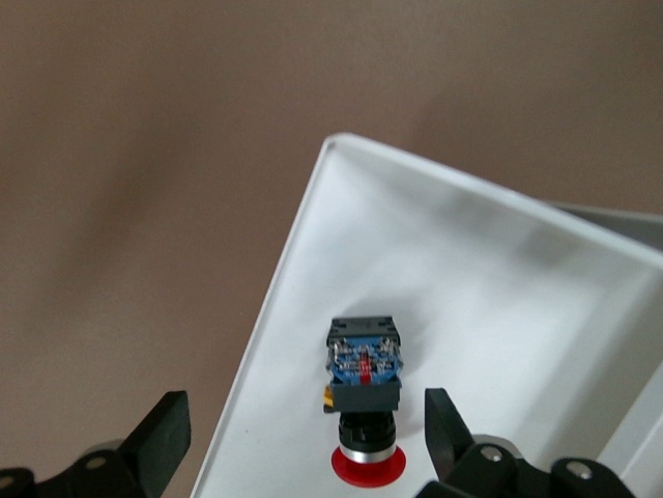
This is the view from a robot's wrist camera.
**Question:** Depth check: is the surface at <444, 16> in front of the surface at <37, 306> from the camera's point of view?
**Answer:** Yes

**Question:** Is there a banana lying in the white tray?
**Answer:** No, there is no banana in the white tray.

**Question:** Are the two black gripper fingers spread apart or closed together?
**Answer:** The gripper fingers are spread apart.

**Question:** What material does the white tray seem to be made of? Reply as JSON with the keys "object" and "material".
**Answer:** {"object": "white tray", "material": "plastic"}

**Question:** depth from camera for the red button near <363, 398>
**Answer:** About 8.5 in.

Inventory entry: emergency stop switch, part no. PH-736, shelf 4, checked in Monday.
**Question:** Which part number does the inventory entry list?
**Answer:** PH-736

